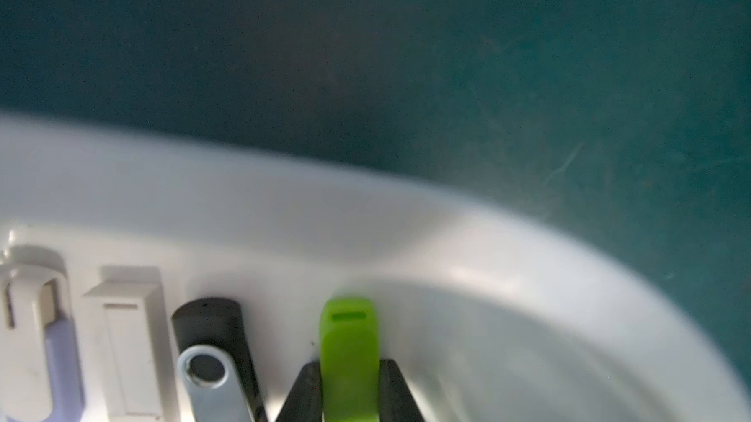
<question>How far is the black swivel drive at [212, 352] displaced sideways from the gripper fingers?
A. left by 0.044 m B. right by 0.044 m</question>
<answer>A.</answer>
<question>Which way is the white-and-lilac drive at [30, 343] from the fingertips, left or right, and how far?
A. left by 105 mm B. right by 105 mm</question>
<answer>A.</answer>
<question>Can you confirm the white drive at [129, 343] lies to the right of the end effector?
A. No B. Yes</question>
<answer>A.</answer>
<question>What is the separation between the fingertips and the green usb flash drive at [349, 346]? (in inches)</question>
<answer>0.6 in</answer>
